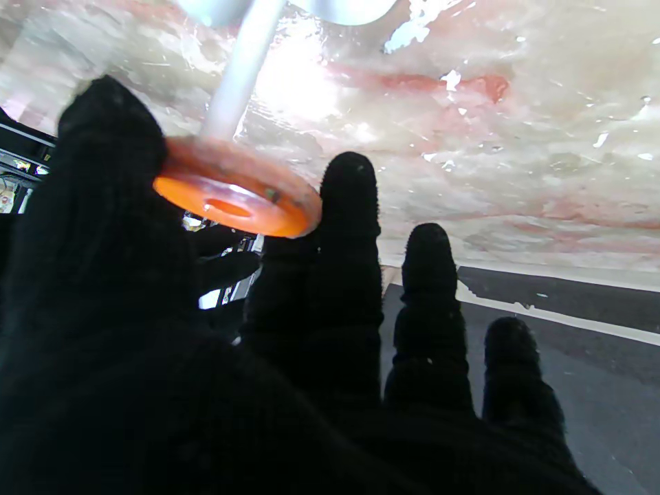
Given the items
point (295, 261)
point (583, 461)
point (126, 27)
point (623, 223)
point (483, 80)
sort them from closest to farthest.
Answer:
1. point (295, 261)
2. point (483, 80)
3. point (126, 27)
4. point (623, 223)
5. point (583, 461)

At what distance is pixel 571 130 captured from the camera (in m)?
0.22

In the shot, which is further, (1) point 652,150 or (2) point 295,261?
(1) point 652,150

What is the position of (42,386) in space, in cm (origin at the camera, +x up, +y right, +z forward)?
(-2.0, -4.1, 5.3)

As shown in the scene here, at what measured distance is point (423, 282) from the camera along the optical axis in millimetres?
142

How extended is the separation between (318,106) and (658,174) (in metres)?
0.23

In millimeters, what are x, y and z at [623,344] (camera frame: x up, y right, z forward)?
(-105, 319, 411)

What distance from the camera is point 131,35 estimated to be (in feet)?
0.80

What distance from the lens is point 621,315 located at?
42.6cm

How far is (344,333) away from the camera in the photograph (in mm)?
112

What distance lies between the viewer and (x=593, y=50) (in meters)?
0.16

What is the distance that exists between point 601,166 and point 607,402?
11.27 inches

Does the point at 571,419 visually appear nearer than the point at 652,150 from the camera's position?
No

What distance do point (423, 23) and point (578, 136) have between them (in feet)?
0.40

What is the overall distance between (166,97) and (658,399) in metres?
0.54

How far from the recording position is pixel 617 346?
415 millimetres

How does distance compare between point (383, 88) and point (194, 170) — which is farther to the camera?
point (383, 88)

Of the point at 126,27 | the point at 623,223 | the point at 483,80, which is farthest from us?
the point at 623,223

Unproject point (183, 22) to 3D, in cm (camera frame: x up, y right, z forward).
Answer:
(13.3, -8.7, 21.7)

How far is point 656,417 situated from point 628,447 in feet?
0.13

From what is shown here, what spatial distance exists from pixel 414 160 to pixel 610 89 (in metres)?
0.15

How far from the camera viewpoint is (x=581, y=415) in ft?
1.34

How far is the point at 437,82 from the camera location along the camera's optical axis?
0.21m
